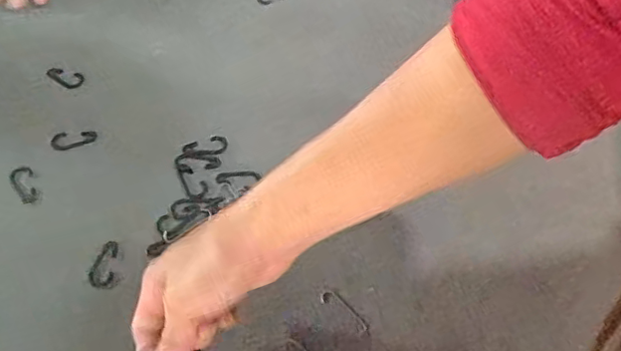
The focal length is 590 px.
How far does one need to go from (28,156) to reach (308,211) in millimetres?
292

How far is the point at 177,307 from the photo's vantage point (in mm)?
315

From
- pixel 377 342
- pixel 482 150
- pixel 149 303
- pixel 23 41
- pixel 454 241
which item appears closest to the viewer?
pixel 482 150

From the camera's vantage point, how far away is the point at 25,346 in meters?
0.394

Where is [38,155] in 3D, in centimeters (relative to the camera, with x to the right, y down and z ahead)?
(-22.5, -1.7, 48.5)

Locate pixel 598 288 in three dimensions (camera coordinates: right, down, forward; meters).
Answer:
(0.212, 0.083, 0.430)

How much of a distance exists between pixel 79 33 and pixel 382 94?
368mm

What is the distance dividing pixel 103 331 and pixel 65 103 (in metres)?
0.215

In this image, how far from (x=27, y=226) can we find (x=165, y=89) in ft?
0.549

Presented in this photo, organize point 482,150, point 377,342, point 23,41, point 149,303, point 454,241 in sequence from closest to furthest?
1. point 482,150
2. point 149,303
3. point 377,342
4. point 454,241
5. point 23,41

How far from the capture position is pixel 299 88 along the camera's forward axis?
544 mm

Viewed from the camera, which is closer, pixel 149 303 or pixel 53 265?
pixel 149 303

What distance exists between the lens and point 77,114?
50.5 cm

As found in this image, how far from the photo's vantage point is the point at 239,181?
47.6 centimetres

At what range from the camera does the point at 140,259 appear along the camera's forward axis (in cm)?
44.0

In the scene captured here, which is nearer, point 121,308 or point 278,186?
point 278,186

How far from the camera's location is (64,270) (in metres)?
0.427

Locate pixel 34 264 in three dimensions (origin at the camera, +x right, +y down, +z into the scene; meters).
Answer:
(-0.202, 0.065, 0.429)

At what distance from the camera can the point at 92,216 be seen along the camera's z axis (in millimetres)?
450

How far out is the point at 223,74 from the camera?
0.546 meters

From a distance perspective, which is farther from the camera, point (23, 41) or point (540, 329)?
point (23, 41)

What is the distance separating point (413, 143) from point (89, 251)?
10.48 inches

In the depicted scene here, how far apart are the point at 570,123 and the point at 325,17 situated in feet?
1.179
